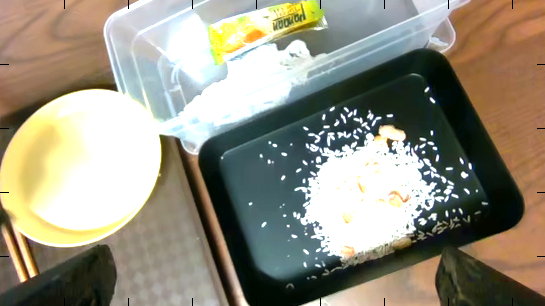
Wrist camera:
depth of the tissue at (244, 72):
0.372 m
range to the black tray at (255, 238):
0.358 m
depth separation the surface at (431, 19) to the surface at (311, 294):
0.059 m
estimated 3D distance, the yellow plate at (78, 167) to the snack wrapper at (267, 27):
0.290 m
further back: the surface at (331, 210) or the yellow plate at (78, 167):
the yellow plate at (78, 167)
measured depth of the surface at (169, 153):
0.392 m
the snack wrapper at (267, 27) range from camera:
0.368 m
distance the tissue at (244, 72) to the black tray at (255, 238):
0.186 m
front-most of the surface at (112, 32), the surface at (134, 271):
the surface at (112, 32)
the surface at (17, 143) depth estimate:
0.418 m
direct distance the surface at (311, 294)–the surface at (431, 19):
0.280 m
